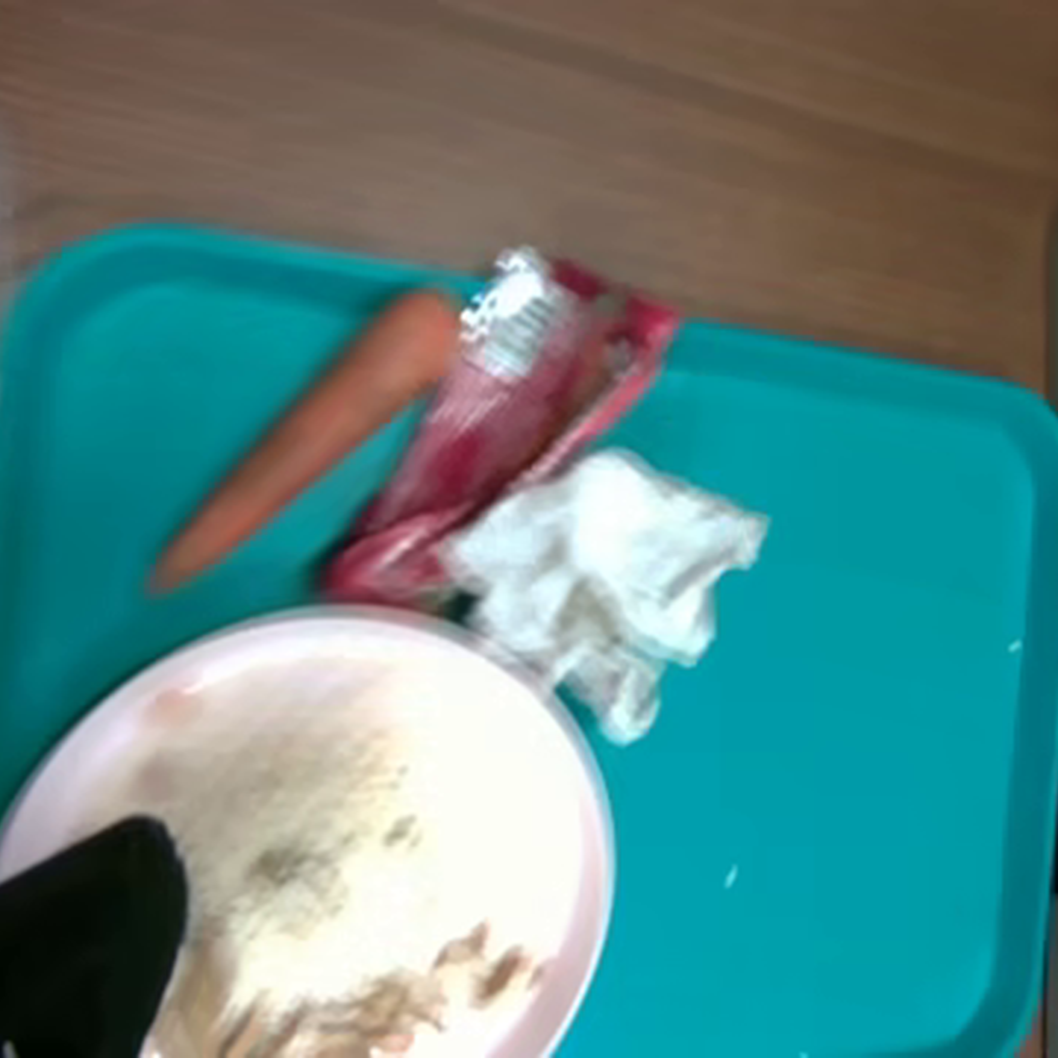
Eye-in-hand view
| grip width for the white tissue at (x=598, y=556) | 3.0 inches |
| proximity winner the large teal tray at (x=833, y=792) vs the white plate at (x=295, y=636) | the white plate |
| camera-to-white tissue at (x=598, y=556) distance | 11.9 inches |
